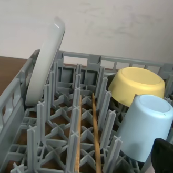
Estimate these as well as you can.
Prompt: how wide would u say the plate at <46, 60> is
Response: 1.0 inches.

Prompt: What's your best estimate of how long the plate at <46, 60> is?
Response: 6.0 inches.

